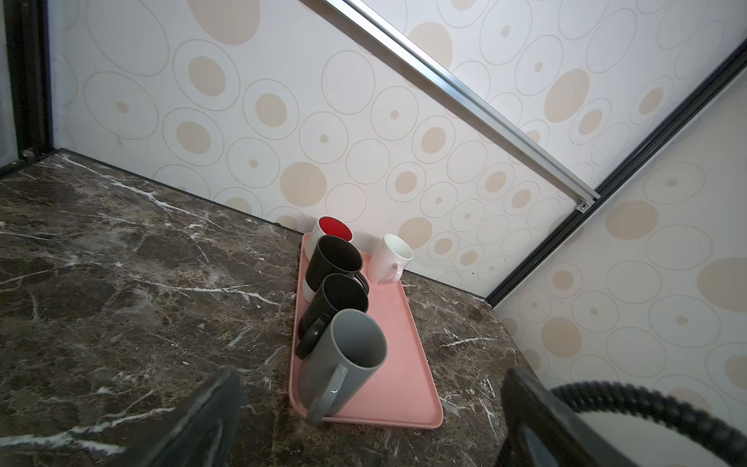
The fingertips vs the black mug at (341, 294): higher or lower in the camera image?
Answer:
Lower
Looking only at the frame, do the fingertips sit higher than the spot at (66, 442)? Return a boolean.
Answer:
True
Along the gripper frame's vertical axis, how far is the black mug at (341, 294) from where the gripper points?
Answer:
Down by 191 mm
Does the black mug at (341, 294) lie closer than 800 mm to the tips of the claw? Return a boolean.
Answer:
True
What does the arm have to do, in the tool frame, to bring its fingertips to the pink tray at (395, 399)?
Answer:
Right by 44 mm, down by 327 mm and forward by 203 mm
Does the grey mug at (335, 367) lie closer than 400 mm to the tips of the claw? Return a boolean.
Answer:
True
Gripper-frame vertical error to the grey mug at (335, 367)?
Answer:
Down by 173 mm
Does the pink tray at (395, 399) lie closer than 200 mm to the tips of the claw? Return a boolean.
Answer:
False
